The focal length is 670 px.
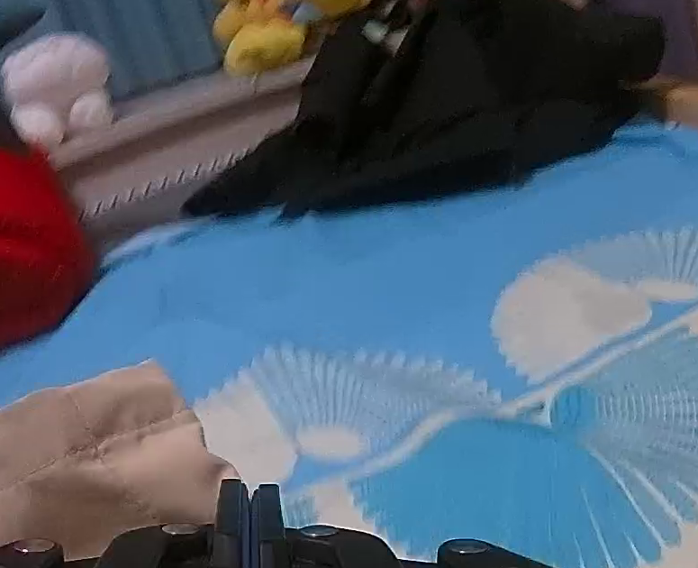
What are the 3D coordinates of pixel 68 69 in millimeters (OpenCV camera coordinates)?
(-525, -424, 1178)

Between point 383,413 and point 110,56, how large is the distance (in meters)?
1.606

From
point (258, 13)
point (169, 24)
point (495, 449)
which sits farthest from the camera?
point (169, 24)

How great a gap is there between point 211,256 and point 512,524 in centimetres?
56.9

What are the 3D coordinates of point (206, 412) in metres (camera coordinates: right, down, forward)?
(-0.108, 0.098, 0.503)

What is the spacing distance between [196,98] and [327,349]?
33.20 inches

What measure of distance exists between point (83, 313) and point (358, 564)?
74.0 cm

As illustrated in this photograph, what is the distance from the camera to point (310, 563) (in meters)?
0.097

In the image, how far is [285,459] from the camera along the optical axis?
1.406 feet

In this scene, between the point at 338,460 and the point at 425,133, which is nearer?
the point at 338,460

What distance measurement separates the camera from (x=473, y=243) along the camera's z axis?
65.7 centimetres

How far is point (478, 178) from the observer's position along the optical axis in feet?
2.581

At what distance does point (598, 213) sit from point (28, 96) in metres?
1.023

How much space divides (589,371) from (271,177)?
643mm

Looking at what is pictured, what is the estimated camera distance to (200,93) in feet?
4.260

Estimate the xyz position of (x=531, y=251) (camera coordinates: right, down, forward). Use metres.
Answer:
(0.170, -0.032, 0.611)

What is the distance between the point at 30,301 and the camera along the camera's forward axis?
28.45 inches

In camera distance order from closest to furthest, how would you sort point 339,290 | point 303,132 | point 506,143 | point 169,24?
point 339,290
point 506,143
point 303,132
point 169,24

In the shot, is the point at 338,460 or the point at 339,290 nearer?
the point at 338,460

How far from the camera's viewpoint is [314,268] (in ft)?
2.301

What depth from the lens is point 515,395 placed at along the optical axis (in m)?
0.428

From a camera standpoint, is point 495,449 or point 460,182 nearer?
point 495,449

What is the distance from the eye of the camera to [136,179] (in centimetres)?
120.5
